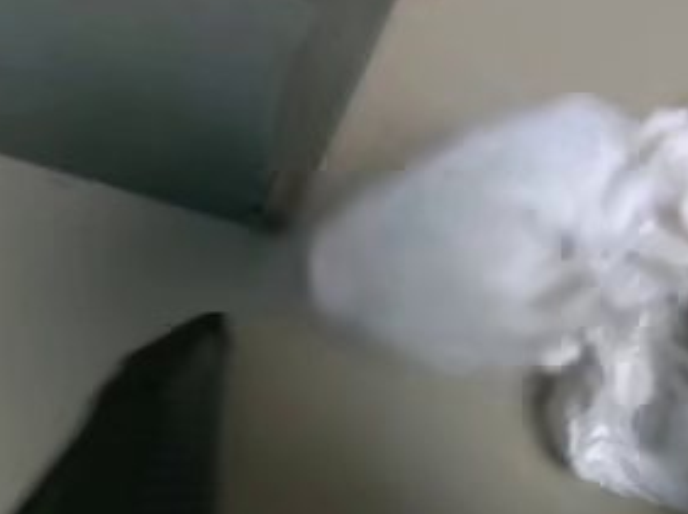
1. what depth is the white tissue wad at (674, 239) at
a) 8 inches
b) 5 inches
b
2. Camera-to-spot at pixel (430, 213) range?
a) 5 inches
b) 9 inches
a
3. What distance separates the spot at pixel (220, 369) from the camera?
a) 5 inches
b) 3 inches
a
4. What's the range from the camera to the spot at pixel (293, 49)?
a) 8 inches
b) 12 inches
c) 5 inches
c
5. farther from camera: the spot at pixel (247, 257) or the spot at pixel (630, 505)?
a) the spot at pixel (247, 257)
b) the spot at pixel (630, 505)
a
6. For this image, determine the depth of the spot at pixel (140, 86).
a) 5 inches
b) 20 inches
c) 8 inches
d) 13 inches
a
